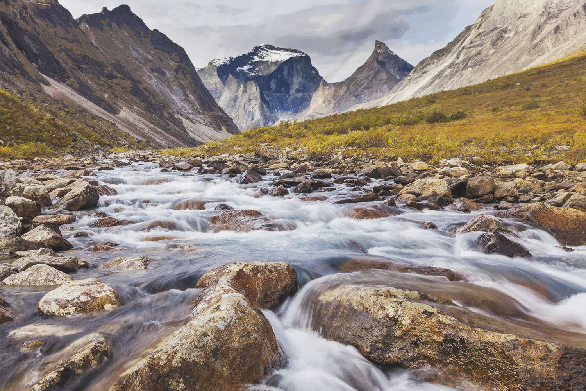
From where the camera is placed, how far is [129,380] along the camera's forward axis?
2.00m

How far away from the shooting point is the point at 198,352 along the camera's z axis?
7.30 ft

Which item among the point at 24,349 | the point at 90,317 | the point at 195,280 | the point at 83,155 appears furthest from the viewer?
the point at 83,155

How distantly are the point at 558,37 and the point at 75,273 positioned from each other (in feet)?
384

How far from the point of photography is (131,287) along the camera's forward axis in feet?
13.3

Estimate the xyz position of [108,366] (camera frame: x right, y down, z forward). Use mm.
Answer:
(-1592, 1471, 2357)

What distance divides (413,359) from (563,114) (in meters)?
28.5

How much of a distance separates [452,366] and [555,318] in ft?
7.32

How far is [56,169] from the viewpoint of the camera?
17484 mm

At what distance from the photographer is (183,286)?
4246 mm

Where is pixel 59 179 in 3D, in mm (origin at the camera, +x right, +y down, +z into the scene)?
(-8960, -607, 10516)

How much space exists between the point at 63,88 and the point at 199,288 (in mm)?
89078

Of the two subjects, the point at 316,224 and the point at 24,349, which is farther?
the point at 316,224

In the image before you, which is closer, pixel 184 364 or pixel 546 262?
pixel 184 364

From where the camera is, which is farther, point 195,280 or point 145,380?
point 195,280

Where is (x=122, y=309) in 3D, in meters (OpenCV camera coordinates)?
(-2.10, 1.41, 3.38)

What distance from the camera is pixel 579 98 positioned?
24969 mm

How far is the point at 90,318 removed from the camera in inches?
121

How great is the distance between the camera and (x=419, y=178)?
12484 millimetres

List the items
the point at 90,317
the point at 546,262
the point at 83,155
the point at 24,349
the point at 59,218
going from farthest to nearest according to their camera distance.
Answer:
the point at 83,155 > the point at 59,218 > the point at 546,262 > the point at 90,317 > the point at 24,349

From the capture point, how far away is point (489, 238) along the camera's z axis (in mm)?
5633

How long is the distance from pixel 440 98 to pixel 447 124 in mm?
20349

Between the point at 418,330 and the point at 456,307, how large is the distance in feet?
2.54
